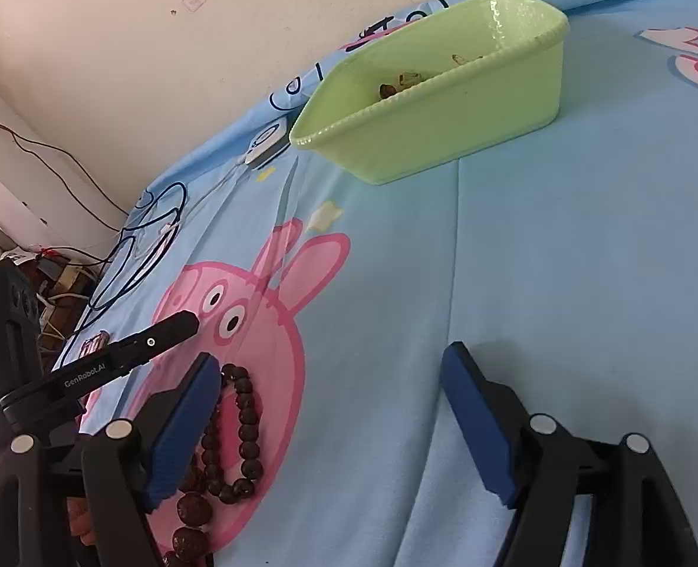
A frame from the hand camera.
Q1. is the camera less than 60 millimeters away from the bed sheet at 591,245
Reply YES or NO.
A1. NO

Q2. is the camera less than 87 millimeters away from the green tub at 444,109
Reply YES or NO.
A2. NO

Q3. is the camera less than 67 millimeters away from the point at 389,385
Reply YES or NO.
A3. NO

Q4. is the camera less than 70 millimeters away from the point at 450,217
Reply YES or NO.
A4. NO

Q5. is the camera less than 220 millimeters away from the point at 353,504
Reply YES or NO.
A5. YES

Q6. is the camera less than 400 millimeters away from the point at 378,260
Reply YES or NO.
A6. YES

